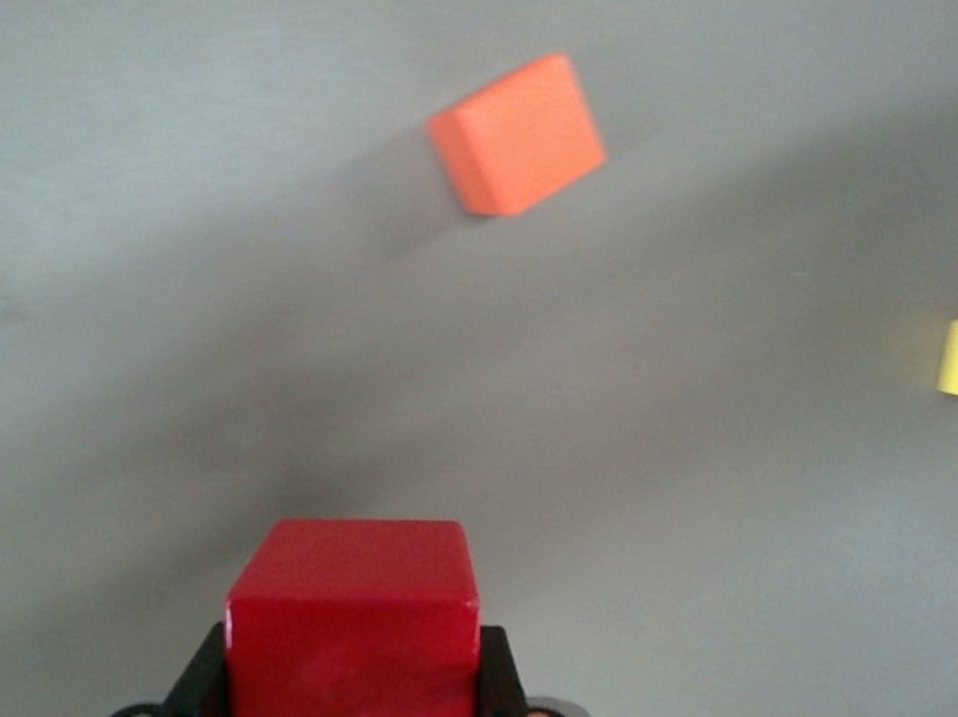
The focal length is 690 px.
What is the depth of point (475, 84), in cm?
32.1
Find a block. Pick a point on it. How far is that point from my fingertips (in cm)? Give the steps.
Where the fingertips would meet: at (357, 660), depth ≈ 16.4 cm
Block: at (353, 618), depth ≈ 13.0 cm
Forward = object depth - fingertip depth = 13.0 - 16.4 = -3.4 cm
Right of the fingertips ≈ 0.1 cm
Down from the fingertips ≈ -2.1 cm
Total distance = √(forward² + right² + down²) = √((-3.4)² + 0.1² + (-2.1)²) = 4.0 cm
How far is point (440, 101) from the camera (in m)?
0.319
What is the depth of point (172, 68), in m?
0.286
